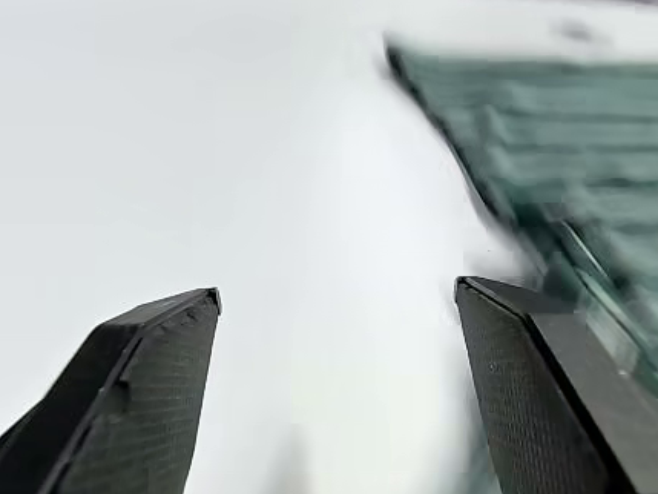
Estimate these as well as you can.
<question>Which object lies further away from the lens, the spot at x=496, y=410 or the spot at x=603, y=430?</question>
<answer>the spot at x=496, y=410</answer>
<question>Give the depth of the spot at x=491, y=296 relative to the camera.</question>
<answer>8.3 cm</answer>
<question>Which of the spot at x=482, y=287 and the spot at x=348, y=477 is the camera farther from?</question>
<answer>the spot at x=348, y=477</answer>
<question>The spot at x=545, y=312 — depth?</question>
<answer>7.3 cm</answer>
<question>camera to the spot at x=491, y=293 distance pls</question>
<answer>8.4 cm</answer>
